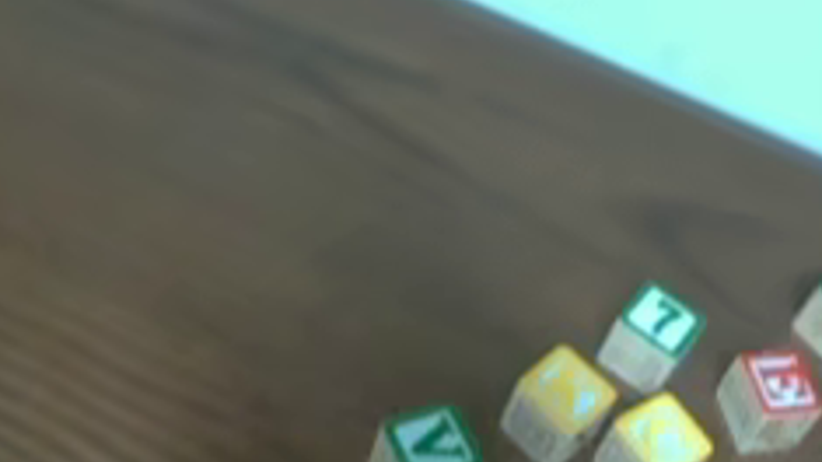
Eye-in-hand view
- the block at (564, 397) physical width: 41 millimetres
